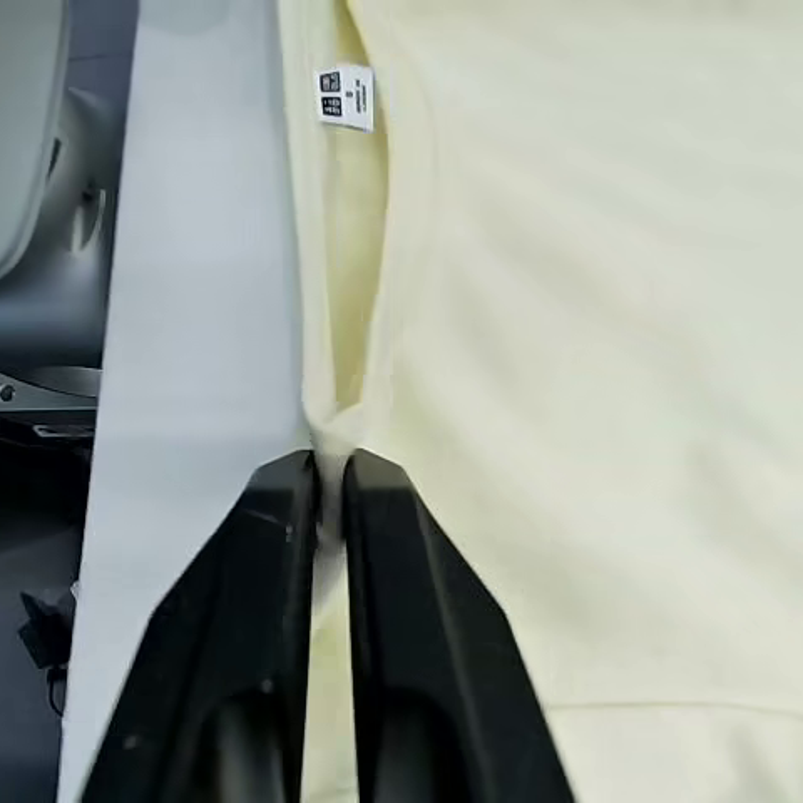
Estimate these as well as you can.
(1) Find the true width of the small label at pixel (347, 96).
Solution: Around 1.7 centimeters, I'd say.
(2) Give me the depth of the small label at pixel (347, 96).
Solution: Somewhere near 15.1 centimeters.
